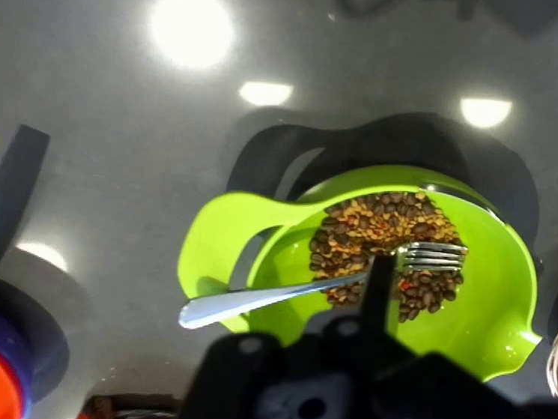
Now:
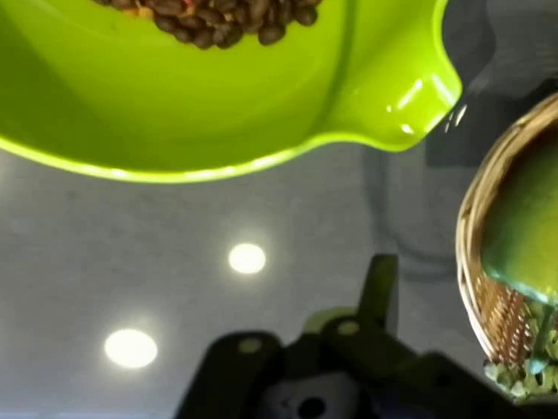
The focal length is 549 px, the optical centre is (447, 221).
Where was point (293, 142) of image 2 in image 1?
hidden
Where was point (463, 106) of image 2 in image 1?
hidden
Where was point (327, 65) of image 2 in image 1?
[469, 321]
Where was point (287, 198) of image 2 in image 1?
hidden
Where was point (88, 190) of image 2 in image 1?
hidden
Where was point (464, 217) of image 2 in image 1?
[551, 368]
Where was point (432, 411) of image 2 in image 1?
on the gripper
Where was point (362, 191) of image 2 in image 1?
hidden
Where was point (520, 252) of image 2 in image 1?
out of view
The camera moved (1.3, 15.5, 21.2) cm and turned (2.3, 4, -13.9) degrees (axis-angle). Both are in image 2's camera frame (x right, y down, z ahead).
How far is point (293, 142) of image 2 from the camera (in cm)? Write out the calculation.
In image 1: hidden, so can't triangulate
Depth by eye ~ 18.2 cm
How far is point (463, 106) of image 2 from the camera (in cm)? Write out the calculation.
In image 1: hidden, so can't triangulate
Depth by eye ~ 27.5 cm
